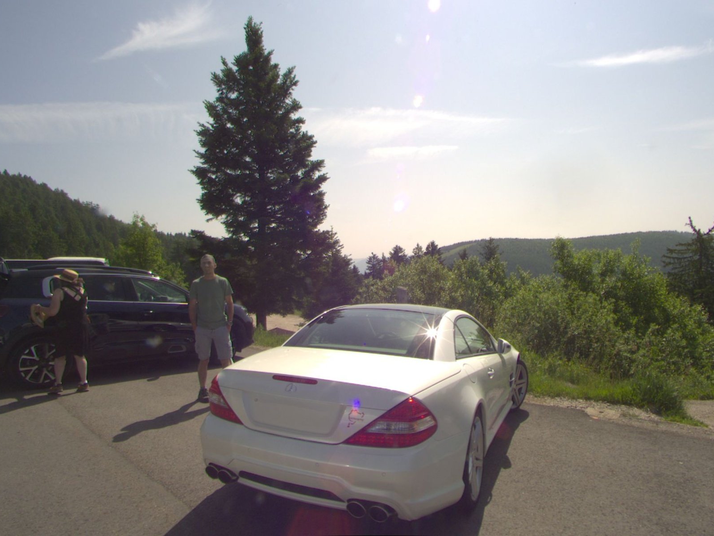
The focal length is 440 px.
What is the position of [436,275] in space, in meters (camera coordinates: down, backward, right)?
(0.37, -22.55, 4.13)

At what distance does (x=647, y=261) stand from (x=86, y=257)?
45810mm

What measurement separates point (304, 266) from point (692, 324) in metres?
14.2

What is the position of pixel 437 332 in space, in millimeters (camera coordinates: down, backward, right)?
(462, -3207, 599)

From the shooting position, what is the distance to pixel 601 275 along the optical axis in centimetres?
1571

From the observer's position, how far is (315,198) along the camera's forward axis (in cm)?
1741

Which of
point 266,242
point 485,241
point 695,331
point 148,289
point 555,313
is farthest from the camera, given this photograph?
point 485,241

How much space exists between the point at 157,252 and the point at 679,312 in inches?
869

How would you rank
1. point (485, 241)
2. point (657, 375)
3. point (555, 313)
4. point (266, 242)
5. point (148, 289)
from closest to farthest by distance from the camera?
point (148, 289) → point (657, 375) → point (555, 313) → point (266, 242) → point (485, 241)

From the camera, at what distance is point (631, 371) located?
1228cm

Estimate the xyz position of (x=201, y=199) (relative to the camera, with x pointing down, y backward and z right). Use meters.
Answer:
(-2.55, -17.32, -6.05)

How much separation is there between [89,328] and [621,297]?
15.2 metres

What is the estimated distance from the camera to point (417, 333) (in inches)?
132

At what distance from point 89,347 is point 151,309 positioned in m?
1.24

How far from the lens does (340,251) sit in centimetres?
2997

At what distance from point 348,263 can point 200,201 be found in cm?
1366

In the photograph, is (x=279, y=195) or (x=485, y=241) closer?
(x=279, y=195)

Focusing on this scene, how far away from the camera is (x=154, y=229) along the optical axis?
2198 centimetres

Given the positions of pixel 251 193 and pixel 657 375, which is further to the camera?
pixel 251 193

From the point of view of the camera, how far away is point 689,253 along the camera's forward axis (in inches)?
2000

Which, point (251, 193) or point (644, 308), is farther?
point (251, 193)

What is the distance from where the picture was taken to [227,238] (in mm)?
16706

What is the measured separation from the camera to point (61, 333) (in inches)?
231
